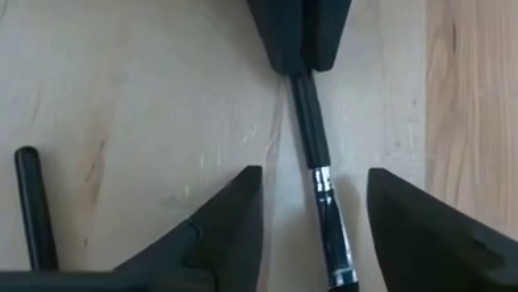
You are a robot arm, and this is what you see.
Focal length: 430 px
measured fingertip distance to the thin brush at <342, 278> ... 24 mm
